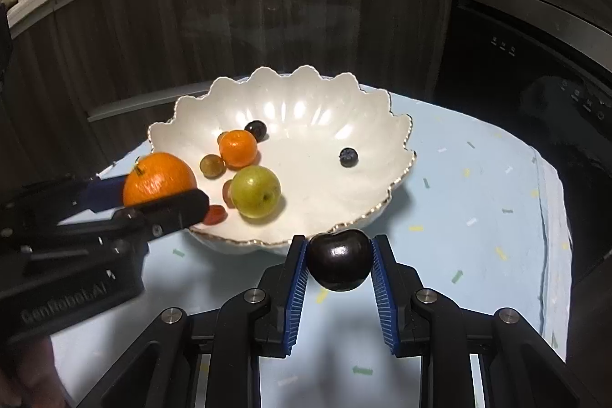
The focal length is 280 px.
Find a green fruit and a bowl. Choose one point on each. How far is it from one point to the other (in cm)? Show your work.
Green fruit: pixel (255, 191), depth ≈ 23.4 cm
Bowl: pixel (313, 115), depth ≈ 36.9 cm
Gap across the image ≈ 9.8 cm
Depth gap = 36.9 - 23.4 = 13.5 cm
Distance = √(gap across the image² + depth gap²) = √(9.8² + 13.5²) = 16.7 cm
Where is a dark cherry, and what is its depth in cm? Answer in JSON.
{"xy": [338, 261], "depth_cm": 10.3}
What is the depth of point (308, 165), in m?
0.32
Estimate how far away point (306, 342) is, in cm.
17.8
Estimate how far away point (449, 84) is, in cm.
64.6
